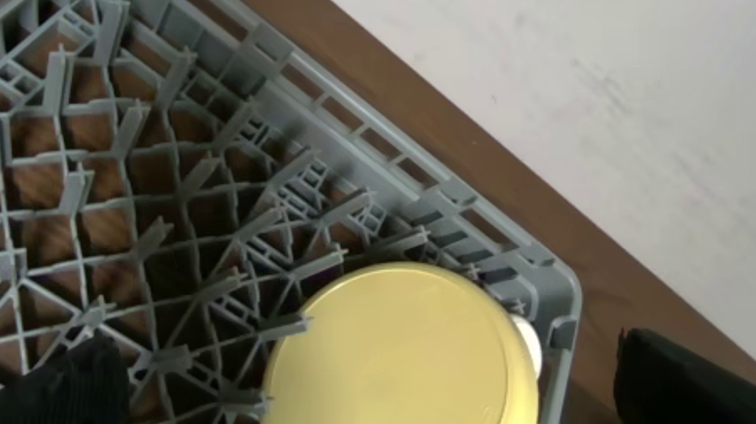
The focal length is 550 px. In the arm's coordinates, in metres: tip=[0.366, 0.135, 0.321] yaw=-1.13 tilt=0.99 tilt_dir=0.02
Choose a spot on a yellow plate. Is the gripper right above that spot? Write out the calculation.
Yellow plate: at (403, 391)
Where the gripper would land: (97, 390)
Error right in the picture ≈ 0.158 m
Error up in the picture ≈ 0.000 m
Picture right, in the arm's axes = (cos(yaw), sin(yaw)) = (cos(-1.13), sin(-1.13)) = (0.427, -0.904)
Picture up, in the arm's axes = (-sin(yaw), cos(yaw)) = (0.904, 0.427)
Move = error right · picture right + error up · picture up = 0.158 · (0.427, -0.904) + 0.000 · (0.904, 0.427) = (0.067, -0.143) m
Goal = tip + move = (0.366, 0.135) + (0.067, -0.143) = (0.433, -0.008) m
Distance to move = √(0.067² + (-0.143)²) = 0.158 m
Lined up (within 0.02 m)? 0.158 ≥ 0.02, so no
